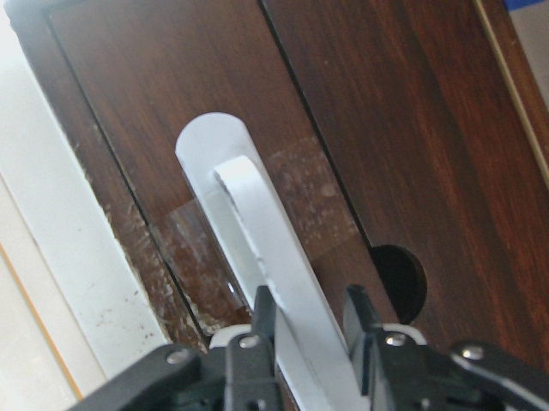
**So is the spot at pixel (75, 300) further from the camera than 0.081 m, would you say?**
yes

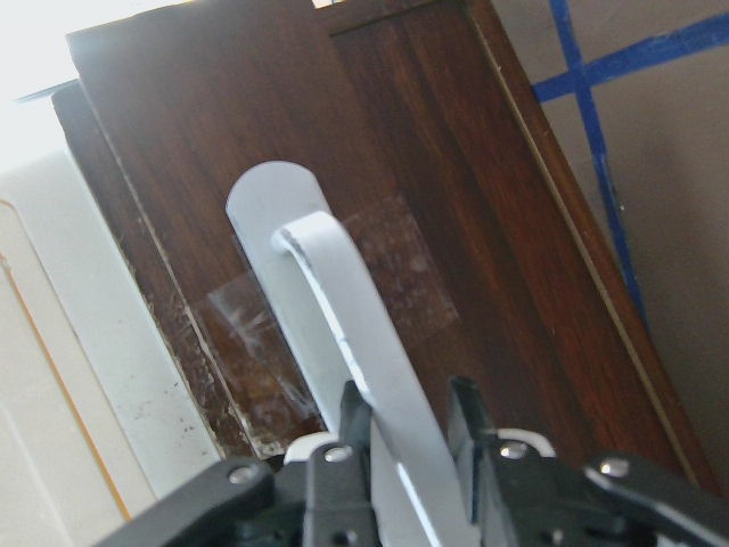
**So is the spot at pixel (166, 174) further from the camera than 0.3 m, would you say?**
no

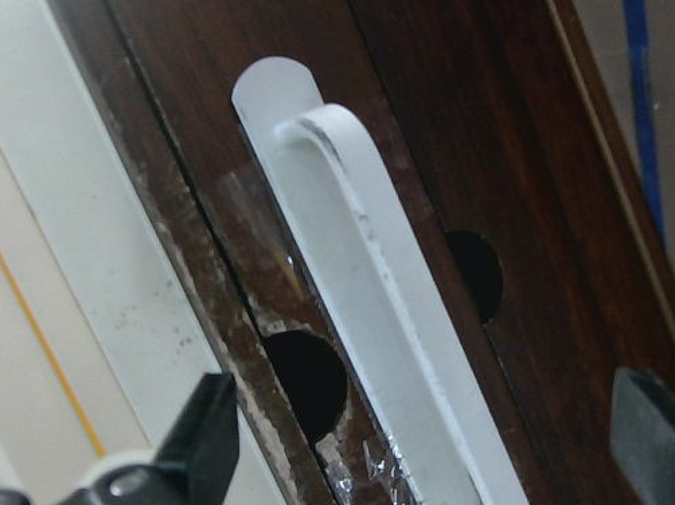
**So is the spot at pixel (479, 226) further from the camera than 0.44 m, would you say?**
no

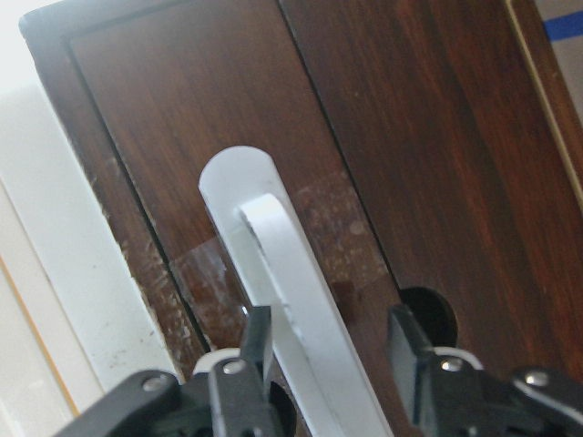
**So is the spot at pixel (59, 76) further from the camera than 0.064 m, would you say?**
yes

